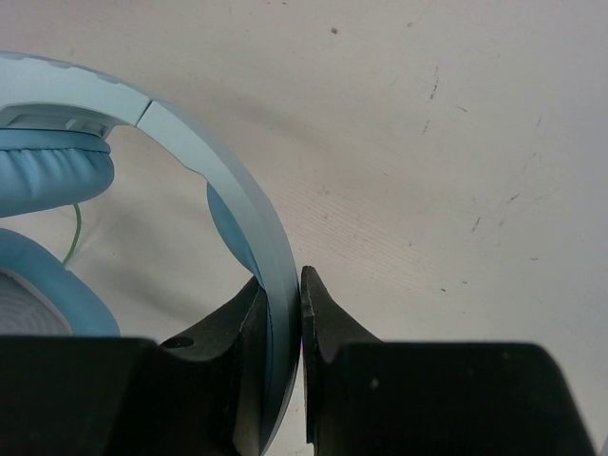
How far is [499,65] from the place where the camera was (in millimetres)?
358

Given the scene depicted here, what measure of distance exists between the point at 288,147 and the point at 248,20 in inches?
5.20

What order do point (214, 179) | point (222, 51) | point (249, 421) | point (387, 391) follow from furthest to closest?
point (222, 51) → point (214, 179) → point (249, 421) → point (387, 391)

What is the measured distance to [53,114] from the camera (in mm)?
113

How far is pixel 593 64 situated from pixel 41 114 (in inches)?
17.97

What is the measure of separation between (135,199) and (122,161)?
0.039m

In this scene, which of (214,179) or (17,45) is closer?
(214,179)

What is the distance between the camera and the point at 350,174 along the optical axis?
0.350m

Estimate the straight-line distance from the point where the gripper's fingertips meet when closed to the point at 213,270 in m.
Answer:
0.210

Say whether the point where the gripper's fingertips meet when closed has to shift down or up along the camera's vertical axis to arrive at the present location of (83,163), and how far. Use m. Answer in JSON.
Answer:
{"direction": "up", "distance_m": 0.040}

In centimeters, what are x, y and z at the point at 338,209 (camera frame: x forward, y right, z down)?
(34.8, 3.2, -2.3)

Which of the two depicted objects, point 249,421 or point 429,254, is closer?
point 249,421

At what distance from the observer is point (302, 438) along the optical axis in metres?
0.334

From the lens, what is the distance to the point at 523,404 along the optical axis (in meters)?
0.031

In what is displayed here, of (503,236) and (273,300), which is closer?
(273,300)

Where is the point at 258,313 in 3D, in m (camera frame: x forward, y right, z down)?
(0.098, -0.012, 0.021)

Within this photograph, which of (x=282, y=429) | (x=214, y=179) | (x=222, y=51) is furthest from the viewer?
(x=222, y=51)

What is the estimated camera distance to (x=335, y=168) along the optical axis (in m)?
0.350

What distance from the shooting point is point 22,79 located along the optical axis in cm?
10.2

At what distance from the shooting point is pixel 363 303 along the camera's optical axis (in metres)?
0.343

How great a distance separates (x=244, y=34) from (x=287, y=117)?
9.2 cm

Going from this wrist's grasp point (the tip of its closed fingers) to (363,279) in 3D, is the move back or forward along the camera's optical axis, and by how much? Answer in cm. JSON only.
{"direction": "forward", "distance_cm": 19.5}

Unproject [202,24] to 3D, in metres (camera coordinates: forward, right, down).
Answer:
(0.357, -0.098, -0.203)

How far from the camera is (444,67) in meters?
0.357

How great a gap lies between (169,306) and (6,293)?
0.163 m

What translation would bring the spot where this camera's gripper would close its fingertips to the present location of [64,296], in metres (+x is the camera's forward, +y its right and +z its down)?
(0.051, -0.125, 0.018)

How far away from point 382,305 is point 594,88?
295mm
